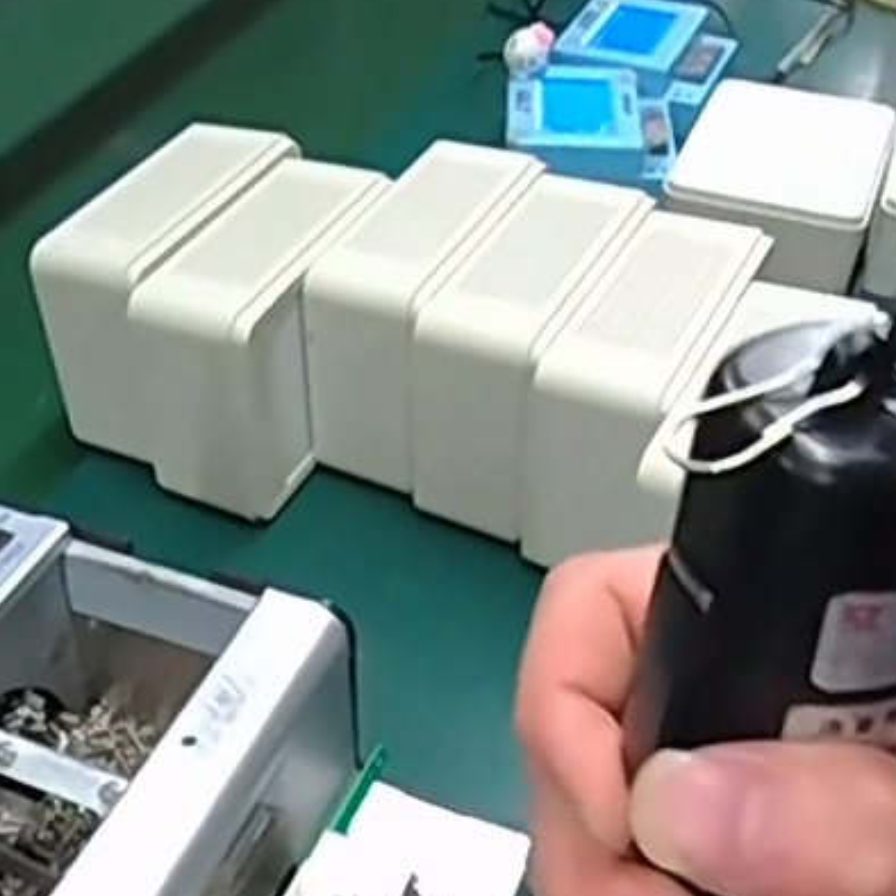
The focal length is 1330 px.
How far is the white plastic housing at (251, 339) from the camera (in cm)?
59.2
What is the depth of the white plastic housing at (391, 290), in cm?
59.9
